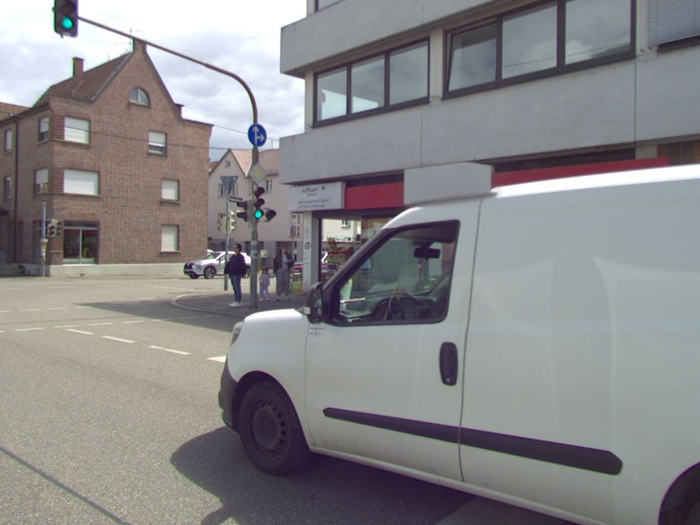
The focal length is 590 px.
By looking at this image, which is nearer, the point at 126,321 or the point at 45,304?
the point at 126,321

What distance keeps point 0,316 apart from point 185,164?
26.7m

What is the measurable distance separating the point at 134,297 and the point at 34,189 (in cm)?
1861

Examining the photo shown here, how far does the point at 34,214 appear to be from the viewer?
33.9 m

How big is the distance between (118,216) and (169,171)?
462 cm

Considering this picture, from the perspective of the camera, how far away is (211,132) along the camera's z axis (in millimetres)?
40293

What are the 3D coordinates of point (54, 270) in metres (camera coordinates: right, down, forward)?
(-16.79, 0.42, 32.40)

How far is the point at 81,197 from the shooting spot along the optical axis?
3350cm

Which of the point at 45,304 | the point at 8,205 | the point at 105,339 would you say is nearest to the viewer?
the point at 105,339

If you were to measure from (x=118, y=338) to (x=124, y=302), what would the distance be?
8.68 m

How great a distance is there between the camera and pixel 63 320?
12.8 m

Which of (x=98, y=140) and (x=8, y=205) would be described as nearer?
(x=98, y=140)

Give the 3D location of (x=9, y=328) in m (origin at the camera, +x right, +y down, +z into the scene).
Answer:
(-6.57, 1.23, 11.02)

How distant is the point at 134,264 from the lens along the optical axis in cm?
3618

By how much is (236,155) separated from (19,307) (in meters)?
37.2

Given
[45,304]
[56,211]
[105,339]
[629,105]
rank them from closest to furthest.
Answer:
[105,339] < [629,105] < [45,304] < [56,211]

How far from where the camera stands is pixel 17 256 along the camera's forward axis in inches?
1407

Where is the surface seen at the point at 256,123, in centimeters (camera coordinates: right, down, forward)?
(-249, -347, 1483)

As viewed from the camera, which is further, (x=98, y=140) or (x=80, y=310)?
(x=98, y=140)

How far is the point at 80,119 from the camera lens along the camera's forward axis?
33308mm

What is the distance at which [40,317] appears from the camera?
13312 millimetres

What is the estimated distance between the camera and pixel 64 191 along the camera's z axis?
32.9 m

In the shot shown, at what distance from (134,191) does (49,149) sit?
540 cm
